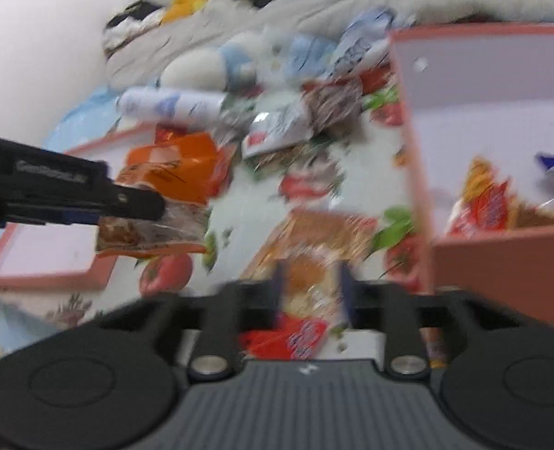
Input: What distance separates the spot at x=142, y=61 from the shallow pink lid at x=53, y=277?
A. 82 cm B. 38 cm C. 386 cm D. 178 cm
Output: A
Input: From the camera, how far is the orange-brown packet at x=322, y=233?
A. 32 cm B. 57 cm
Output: A
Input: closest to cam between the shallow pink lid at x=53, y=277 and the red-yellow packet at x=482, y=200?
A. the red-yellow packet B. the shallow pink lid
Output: A
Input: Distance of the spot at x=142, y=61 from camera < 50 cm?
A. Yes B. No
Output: B
